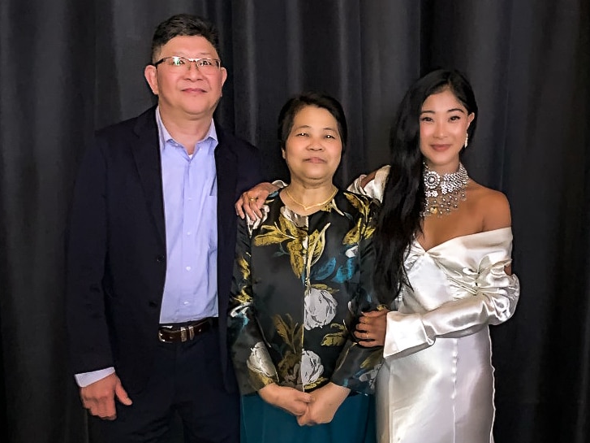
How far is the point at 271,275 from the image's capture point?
1341 millimetres

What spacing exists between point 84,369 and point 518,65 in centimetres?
169

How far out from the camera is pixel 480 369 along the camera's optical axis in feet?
4.66

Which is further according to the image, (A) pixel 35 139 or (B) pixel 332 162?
(A) pixel 35 139

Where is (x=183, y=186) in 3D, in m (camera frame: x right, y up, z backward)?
(-0.29, 0.09, -1.44)

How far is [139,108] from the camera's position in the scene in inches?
70.9

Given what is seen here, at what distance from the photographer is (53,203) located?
6.22 feet

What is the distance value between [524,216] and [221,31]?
126 centimetres

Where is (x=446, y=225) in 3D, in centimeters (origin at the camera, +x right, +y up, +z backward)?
(39, -1, -142)

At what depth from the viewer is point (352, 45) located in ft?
5.98

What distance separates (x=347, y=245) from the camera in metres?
1.34

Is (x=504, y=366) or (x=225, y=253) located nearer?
(x=225, y=253)

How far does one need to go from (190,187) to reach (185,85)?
0.26m

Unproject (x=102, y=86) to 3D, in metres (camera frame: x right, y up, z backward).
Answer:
(-0.63, 0.44, -1.81)

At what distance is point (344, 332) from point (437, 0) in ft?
3.96

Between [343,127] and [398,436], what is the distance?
79 cm

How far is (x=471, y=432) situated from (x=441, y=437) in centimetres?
8

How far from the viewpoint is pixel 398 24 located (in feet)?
5.92

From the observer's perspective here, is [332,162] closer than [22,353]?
Yes

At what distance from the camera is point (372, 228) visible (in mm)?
1382

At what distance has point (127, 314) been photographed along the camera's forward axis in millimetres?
1457
